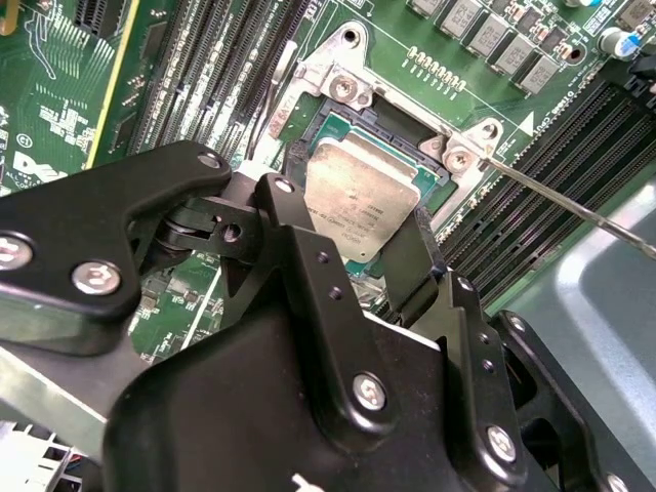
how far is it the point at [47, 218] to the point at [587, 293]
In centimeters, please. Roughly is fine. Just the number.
17
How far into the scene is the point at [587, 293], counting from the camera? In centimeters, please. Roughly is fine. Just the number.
16
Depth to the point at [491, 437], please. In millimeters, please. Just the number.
72
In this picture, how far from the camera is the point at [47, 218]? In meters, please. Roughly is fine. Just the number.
0.07
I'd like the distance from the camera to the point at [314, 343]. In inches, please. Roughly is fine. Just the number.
3
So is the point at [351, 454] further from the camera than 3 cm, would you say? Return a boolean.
True
